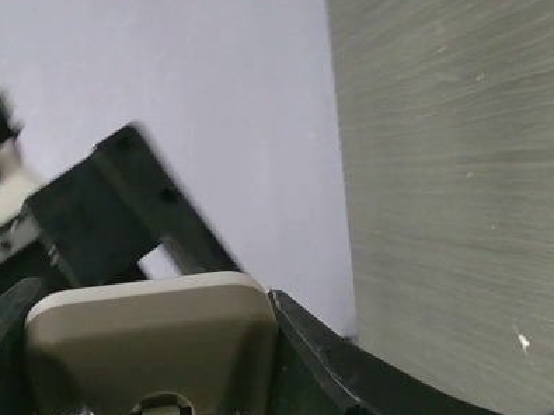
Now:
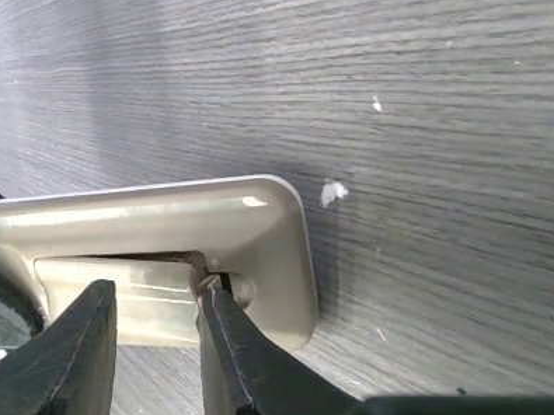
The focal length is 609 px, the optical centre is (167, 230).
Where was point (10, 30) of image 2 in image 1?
[466, 129]
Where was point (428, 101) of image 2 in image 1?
out of view
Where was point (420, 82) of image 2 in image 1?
out of view
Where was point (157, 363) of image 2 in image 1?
out of view
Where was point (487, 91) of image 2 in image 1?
out of view
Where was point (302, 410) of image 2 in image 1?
on the gripper
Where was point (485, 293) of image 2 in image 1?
out of view
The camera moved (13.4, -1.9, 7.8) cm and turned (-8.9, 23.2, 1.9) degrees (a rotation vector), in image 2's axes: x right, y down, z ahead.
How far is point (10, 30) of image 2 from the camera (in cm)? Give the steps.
Same point in image 1: (466, 129)
Lens distortion: small
Corrected for the turn = (466, 129) rotated by (8.9, -23.2, -1.9) degrees = (199, 38)
Parallax in x = 199 - 10 = 189 px
Pixels from centre = 199 - 167 = 32 px
Depth = (focal length * move right - pixels from centre * move ahead) / parallax = (609 * 13.4 - 32 * 7.8) / 189 = (8160.6 - 249.6) / 189 = 7911 / 189 = 41.9 cm
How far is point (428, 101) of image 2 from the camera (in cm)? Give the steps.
Same point in image 1: out of view, so can't triangulate
Depth: about 12.4 cm
